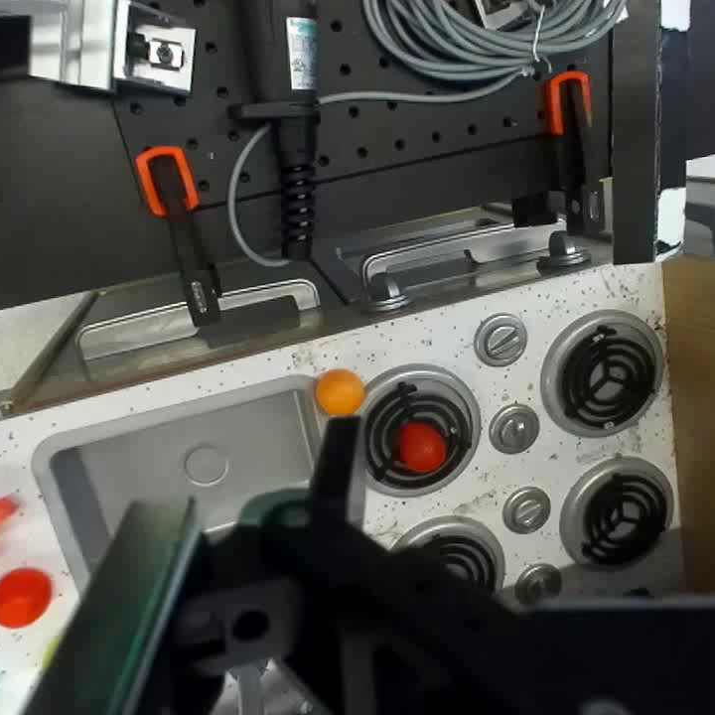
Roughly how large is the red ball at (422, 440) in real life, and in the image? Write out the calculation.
Physical size ≈ 4.7 cm
Edge pixels: (422, 422), (422, 473)
Size in the image = 473 - 422 = 51 px
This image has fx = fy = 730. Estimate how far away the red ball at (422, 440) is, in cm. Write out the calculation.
Distance = focal length * physical size / size in the image = 730 * 4.7 / 51 = 67.3 cm
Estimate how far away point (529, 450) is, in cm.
73.1
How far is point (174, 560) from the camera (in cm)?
10.1
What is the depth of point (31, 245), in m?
0.438
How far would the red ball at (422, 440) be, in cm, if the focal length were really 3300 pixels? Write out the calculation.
Distance = focal length * physical size / size in the image = 3300 * 4.7 / 51 = 304.1 cm
